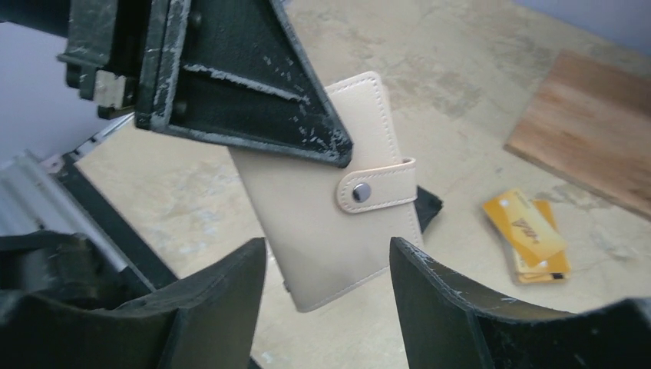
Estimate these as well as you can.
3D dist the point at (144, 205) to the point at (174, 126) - 390 millimetres
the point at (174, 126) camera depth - 113 millimetres
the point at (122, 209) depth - 445 millimetres
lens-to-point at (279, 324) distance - 369 millimetres
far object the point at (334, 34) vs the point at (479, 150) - the point at (334, 34)
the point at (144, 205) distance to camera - 446 millimetres
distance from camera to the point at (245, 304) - 109 millimetres
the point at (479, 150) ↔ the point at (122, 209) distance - 491 millimetres
